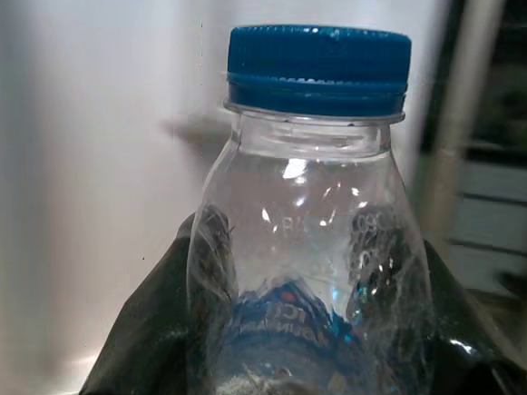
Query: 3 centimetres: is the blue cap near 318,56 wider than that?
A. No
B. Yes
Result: A
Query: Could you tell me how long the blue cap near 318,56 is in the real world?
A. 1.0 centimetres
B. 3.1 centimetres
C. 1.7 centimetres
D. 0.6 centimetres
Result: B
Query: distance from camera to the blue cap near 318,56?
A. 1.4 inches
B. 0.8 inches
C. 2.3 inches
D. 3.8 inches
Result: C
